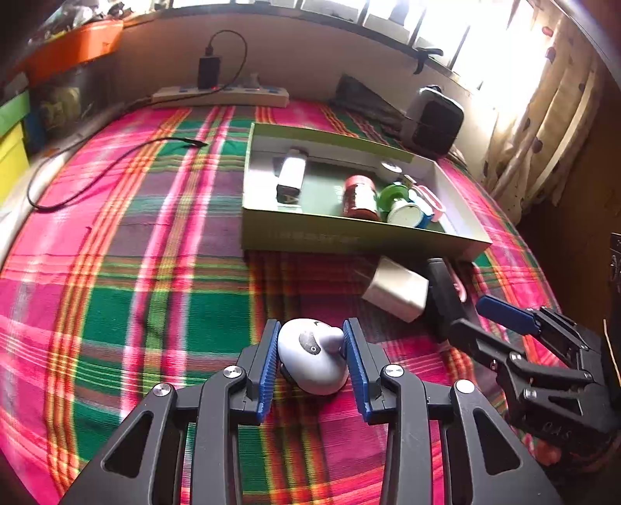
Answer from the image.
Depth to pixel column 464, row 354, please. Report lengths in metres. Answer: About 0.149 m
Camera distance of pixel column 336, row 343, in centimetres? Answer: About 10.3 cm
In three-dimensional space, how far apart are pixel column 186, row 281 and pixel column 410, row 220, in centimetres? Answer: About 18.4 cm
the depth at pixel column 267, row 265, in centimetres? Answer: About 15.6 cm
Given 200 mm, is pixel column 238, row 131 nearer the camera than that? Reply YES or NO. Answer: NO
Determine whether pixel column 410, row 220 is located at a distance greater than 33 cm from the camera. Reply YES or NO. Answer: NO
